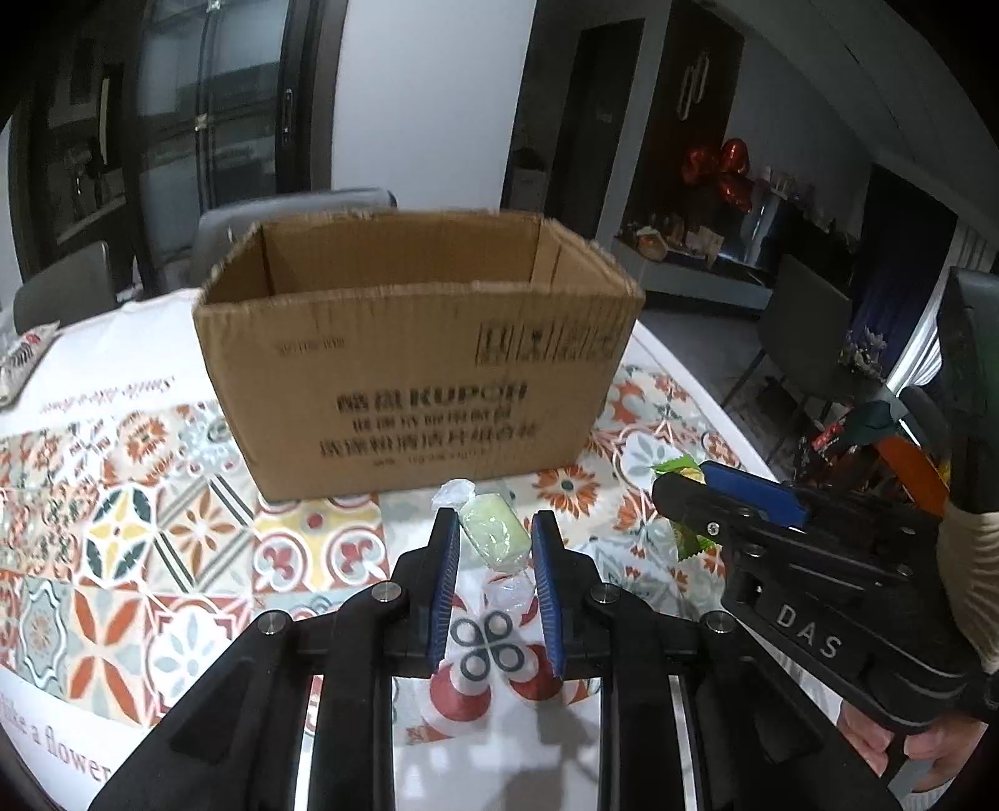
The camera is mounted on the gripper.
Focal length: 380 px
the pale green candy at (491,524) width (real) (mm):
17
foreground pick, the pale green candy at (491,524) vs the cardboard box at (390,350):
pale green candy
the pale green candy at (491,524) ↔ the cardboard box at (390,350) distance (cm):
9
